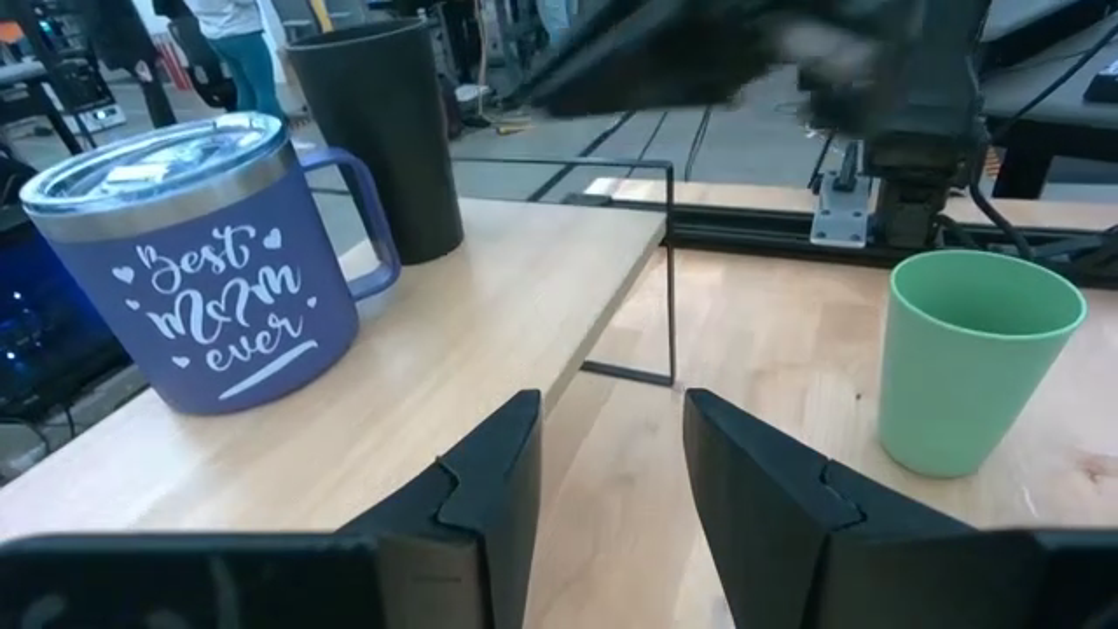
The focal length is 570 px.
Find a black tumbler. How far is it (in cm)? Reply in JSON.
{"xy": [362, 63], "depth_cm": 28.0}
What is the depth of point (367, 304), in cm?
32.1
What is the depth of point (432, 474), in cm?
7.0
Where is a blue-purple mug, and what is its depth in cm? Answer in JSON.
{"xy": [177, 219], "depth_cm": 20.9}
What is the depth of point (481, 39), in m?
4.216
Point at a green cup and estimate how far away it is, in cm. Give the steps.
Pixel: (987, 313)
Edge pixels: (969, 474), (993, 254)
Span in pixels = √((993 − 969)² + (474 − 254)²) = 221 px
Physical span ≈ 13.1 cm
Depth = focal length × physical span / span in pixels = 570 × 13.1 / 221 = 33.8 cm
